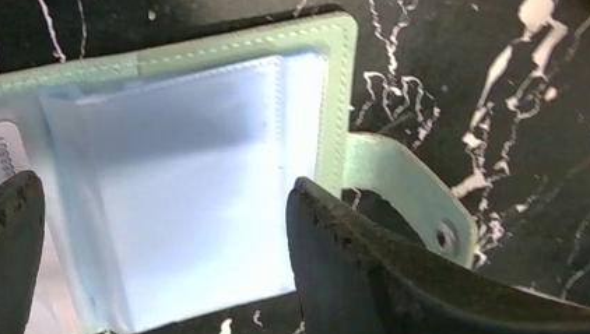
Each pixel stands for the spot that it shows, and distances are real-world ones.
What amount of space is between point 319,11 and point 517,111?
86 millimetres

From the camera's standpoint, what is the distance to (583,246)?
0.281m

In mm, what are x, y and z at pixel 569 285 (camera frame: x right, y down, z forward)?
(117, 51, 298)

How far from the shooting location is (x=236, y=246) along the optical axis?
191mm

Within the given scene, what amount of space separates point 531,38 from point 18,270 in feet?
0.520

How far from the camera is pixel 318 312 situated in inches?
4.80

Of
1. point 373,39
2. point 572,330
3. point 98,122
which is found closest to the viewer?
point 572,330

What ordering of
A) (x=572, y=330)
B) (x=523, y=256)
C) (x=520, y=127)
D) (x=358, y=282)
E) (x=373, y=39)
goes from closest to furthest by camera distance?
1. (x=572, y=330)
2. (x=358, y=282)
3. (x=373, y=39)
4. (x=520, y=127)
5. (x=523, y=256)

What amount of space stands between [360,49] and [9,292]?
111 millimetres

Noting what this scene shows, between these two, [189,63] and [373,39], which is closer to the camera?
[189,63]

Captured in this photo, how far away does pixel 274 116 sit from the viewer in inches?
6.54

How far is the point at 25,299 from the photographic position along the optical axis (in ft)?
0.407

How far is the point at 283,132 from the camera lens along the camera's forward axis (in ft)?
0.561

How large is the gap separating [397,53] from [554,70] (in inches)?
2.31

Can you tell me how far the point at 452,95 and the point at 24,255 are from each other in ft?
0.440

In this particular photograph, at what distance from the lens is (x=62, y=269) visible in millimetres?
170

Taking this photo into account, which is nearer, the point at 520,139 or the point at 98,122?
the point at 98,122

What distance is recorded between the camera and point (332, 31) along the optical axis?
159 millimetres

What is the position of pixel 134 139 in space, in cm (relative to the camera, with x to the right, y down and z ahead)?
(-4.1, -0.7, 15.0)

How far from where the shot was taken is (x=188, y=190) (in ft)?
0.555

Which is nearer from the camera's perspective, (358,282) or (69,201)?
(358,282)

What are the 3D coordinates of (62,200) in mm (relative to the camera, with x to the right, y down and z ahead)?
(-62, 9, 155)

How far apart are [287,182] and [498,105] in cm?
7.4
